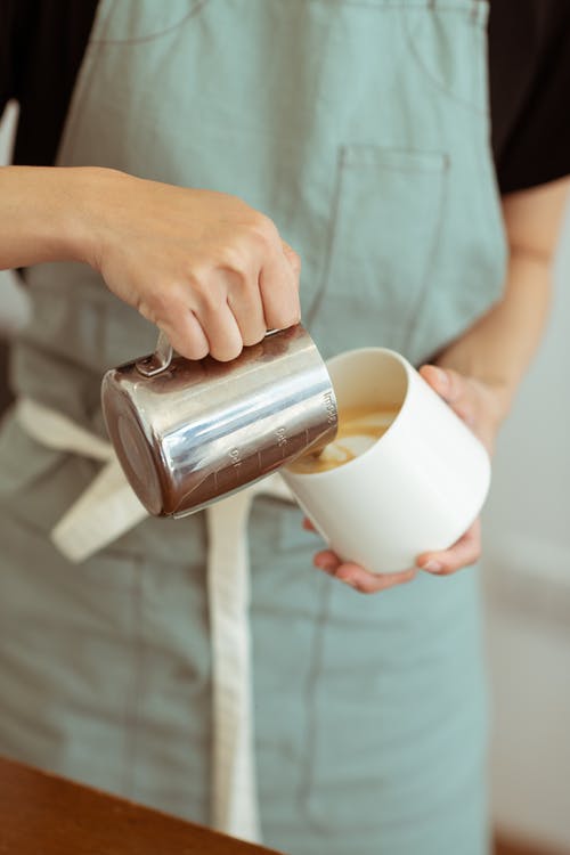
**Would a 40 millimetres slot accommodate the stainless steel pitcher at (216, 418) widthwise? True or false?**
false

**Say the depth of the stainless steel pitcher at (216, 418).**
662 millimetres

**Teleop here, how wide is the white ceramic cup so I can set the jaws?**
89 millimetres

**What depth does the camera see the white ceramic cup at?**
709 millimetres

